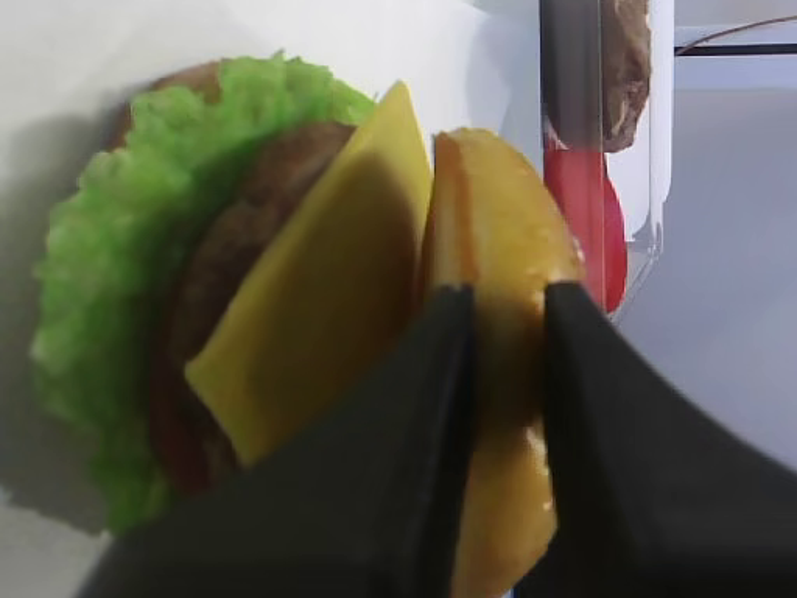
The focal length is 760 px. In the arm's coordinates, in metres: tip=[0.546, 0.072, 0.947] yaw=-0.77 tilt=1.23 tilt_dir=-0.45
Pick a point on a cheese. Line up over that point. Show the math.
Cheese: at (318, 306)
Going straight down, the gripper lands at: (302, 346)
Error right in the image ≈ 0.004 m
Error up in the image ≈ 0.006 m
Image right, in the arm's axes = (cos(yaw), sin(yaw)) = (cos(-0.77), sin(-0.77)) = (0.718, -0.696)
Image up, in the arm's axes = (-sin(yaw), cos(yaw)) = (0.696, 0.718)
Move = error right × image right + error up × image up = 0.004 × (0.718, -0.696) + 0.006 × (0.696, 0.718) = (0.007, 0.002) m
Target = tip + move = (0.546, 0.072) + (0.007, 0.002) = (0.553, 0.074) m
Length of the move = √(0.007² + 0.002²) = 0.007 m
Lined up before the move (within 0.02 m)? 0.007 < 0.02, so yes
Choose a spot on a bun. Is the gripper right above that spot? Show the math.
Bun: at (498, 220)
Going straight down, the gripper lands at: (302, 346)
Error right in the image ≈ 0.007 m
Error up in the image ≈ 0.023 m
Image right, in the arm's axes = (cos(yaw), sin(yaw)) = (cos(-0.77), sin(-0.77)) = (0.718, -0.696)
Image up, in the arm's axes = (-sin(yaw), cos(yaw)) = (0.696, 0.718)
Move = error right × image right + error up × image up = 0.007 × (0.718, -0.696) + 0.023 × (0.696, 0.718) = (0.021, 0.012) m
Target = tip + move = (0.546, 0.072) + (0.021, 0.012) = (0.567, 0.084) m
Length of the move = √(0.021² + 0.012²) = 0.024 m
Lined up (within 0.02 m)? 0.024 ≥ 0.02, so no
